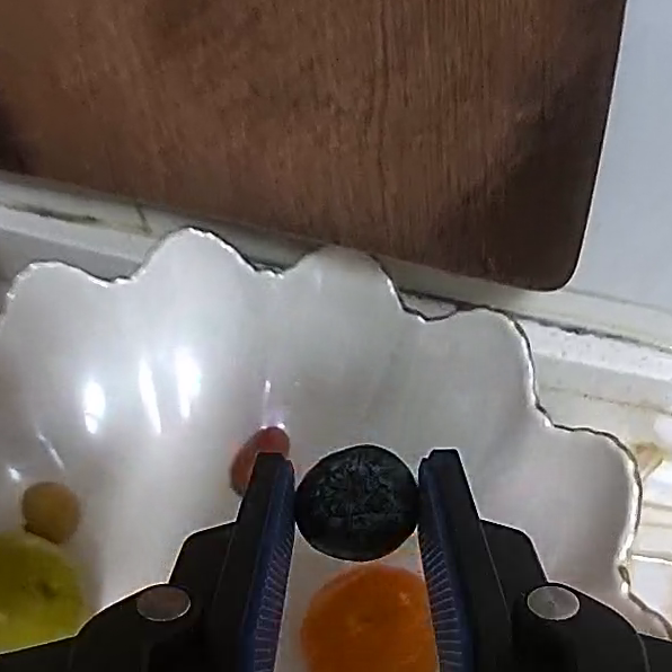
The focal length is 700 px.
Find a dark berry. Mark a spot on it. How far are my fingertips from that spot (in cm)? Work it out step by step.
Where the fingertips would meet: at (360, 476), depth: about 12.9 cm
Dark berry: at (356, 500), depth: about 11.3 cm
Forward = object depth - fingertip depth = 11.3 - 12.9 = -1.6 cm
Right of the fingertips: about -0.1 cm
Down from the fingertips: about 0.0 cm
Total distance = sqrt(forward^2 + right^2 + down^2) = sqrt((-1.6)^2 + (-0.1)^2 + 0.0^2) = 1.6 cm
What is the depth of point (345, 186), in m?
0.199
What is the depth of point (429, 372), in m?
0.238
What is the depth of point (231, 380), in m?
0.264
